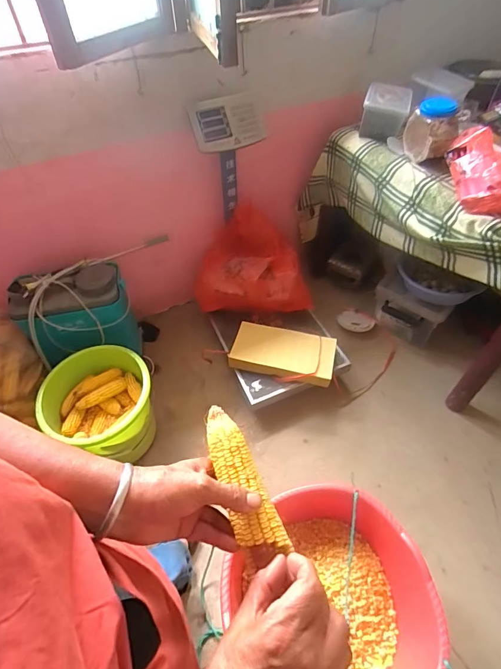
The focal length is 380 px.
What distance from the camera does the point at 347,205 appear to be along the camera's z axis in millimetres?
1490

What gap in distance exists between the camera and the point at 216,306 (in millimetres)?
1548

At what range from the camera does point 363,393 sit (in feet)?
5.01

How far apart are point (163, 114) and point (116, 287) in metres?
0.60

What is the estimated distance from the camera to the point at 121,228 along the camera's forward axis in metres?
1.39

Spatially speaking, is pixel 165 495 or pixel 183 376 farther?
pixel 183 376

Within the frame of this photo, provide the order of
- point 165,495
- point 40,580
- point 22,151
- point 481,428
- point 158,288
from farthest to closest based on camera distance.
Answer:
point 158,288, point 481,428, point 22,151, point 165,495, point 40,580

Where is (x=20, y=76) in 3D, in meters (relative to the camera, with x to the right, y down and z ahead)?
(-0.610, -0.683, 0.956)

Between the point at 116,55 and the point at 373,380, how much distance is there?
55.68 inches

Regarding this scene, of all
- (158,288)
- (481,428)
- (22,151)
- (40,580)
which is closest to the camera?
(40,580)

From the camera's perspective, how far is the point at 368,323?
5.649ft

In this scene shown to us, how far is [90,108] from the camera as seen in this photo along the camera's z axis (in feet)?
3.54

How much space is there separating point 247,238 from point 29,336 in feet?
2.91

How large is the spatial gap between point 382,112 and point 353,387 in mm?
1037

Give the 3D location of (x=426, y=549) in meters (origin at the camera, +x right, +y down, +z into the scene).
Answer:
(0.535, 0.648, 1.208)

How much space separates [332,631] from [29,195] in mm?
1352

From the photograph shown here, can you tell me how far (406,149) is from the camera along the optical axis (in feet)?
4.28

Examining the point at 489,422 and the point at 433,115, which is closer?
the point at 433,115

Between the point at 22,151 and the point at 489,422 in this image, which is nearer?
the point at 22,151

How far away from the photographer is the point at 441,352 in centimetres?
163.7

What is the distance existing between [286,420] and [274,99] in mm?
1220

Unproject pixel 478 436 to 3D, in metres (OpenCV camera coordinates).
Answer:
(0.823, 0.364, 1.408)

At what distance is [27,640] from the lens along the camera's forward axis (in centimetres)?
18.7
